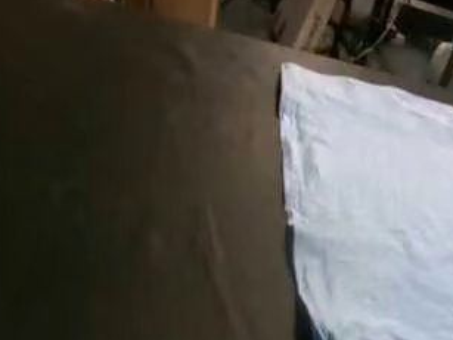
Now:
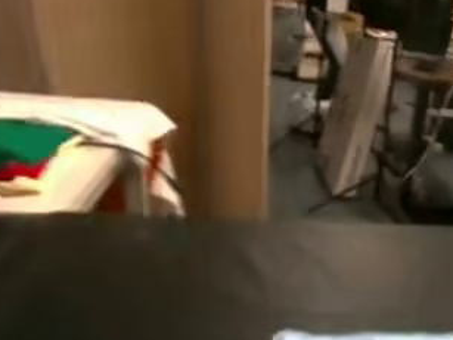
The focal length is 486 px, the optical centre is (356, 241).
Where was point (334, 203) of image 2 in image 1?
hidden
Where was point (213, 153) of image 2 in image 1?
out of view
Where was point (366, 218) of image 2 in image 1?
hidden
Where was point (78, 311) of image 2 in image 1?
[3, 53]
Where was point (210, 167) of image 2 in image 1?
[153, 0]
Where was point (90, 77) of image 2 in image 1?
out of view
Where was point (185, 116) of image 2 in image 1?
out of view
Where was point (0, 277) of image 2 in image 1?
out of view
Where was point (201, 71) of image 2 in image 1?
out of view
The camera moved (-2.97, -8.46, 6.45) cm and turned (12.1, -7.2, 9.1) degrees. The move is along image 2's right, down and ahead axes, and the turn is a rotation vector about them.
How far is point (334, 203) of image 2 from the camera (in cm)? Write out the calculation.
Match in image 1: hidden, so can't triangulate
Depth by eye ≈ 275.0 cm
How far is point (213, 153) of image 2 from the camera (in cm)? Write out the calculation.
Match in image 1: out of view, so can't triangulate
Depth by eye ≈ 188.5 cm
